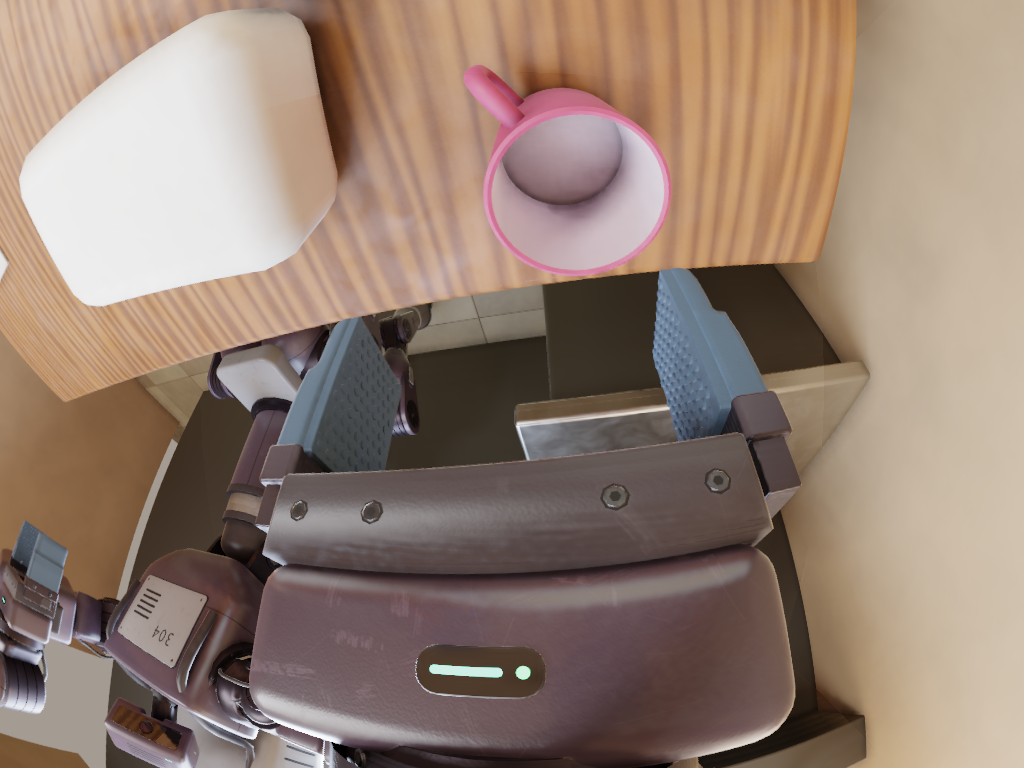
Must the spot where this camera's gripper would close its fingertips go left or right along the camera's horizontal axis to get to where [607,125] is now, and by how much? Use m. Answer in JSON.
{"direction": "right", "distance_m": 0.062}

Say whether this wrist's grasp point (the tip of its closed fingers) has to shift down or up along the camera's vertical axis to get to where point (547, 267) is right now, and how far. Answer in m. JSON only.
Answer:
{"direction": "up", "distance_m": 0.047}

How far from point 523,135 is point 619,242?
98 millimetres

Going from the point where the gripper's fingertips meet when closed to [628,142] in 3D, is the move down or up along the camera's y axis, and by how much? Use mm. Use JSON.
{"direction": "up", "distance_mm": 133}

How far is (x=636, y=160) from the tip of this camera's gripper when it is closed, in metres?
0.157

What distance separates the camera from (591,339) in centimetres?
70.1

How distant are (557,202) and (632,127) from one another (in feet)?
0.386

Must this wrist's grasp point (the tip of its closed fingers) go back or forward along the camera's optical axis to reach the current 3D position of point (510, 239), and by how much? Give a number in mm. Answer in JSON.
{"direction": "forward", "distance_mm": 69}

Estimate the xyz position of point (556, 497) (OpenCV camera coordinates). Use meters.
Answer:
(0.007, 0.019, 0.063)

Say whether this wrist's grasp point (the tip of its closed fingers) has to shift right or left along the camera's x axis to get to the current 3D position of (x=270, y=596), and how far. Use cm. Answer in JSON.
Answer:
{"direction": "left", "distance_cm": 4.6}

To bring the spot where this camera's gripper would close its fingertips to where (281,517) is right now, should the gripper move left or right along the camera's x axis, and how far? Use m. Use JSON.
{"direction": "left", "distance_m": 0.048}

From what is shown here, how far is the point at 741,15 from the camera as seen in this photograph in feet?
0.472

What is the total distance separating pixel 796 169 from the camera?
22.3 centimetres

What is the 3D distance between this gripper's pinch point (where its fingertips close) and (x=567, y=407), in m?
0.434

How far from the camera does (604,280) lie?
80.6 centimetres

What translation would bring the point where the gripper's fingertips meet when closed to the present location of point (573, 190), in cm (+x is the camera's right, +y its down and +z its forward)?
(4.3, -11.9, 12.3)

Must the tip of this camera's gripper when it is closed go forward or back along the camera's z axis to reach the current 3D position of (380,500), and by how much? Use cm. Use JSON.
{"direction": "back", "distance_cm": 6.2}

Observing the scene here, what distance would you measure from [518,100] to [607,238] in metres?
0.100

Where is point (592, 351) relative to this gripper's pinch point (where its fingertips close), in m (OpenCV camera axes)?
(0.140, -0.040, 0.552)

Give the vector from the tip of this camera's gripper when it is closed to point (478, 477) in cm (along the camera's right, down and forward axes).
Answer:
(-0.6, 3.3, -6.2)
